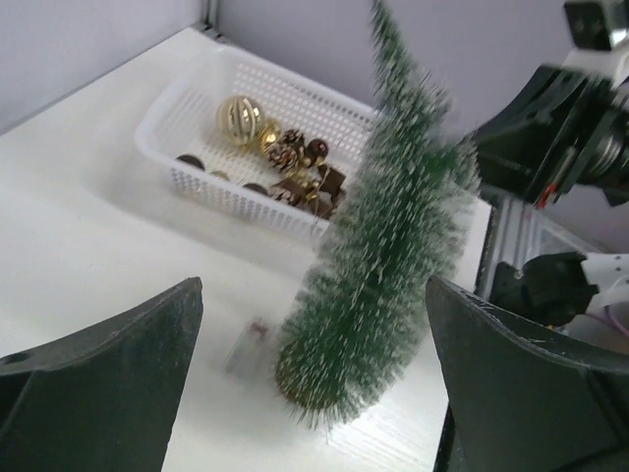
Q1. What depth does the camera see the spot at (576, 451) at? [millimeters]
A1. around 67 mm

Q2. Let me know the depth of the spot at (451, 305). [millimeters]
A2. around 121 mm

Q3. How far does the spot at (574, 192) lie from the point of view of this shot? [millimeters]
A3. around 751 mm

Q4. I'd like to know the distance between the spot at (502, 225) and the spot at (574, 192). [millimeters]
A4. around 166 mm

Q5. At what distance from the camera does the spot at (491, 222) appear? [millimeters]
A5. around 745 mm

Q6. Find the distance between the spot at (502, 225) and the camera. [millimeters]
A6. around 734 mm

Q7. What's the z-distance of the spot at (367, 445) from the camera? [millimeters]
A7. around 451 mm

